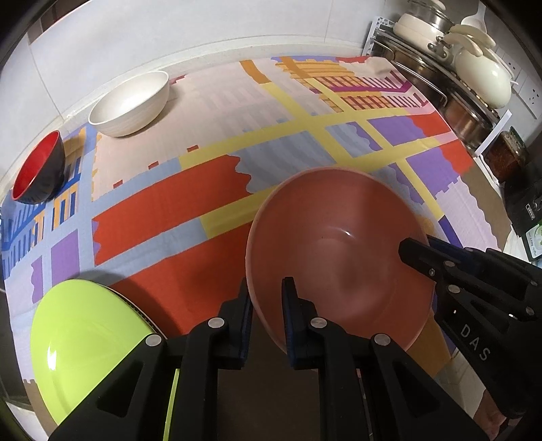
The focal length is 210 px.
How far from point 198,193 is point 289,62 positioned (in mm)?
332

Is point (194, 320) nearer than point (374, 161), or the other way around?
point (194, 320)

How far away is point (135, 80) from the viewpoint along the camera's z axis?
0.21m

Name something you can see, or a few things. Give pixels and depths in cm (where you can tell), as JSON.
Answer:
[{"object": "large terracotta bowl", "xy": [338, 244], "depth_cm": 15.0}, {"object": "cream lidded pot", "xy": [481, 78]}, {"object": "lime green plate", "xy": [84, 339]}, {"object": "red-and-black bowl", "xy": [39, 169]}, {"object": "white bowl", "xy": [130, 103], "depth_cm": 22.7}]

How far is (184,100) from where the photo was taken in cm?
24.5

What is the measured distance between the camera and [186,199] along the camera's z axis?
0.18 meters

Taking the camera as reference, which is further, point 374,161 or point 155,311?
point 374,161

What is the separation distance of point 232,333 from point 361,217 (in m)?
0.12

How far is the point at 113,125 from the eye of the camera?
170mm

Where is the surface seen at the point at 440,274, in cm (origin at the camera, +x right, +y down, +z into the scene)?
(9.1, 2.4, 8.1)

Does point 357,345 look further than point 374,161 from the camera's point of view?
No

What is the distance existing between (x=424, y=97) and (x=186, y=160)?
0.51 meters

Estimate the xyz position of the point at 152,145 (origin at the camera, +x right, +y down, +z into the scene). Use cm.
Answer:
(-13.8, -10.1, 20.6)

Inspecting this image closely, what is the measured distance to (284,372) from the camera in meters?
0.13

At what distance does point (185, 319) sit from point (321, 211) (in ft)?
0.42

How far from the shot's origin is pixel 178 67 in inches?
9.83

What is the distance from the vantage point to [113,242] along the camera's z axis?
15.8 cm

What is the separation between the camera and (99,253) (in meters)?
0.15
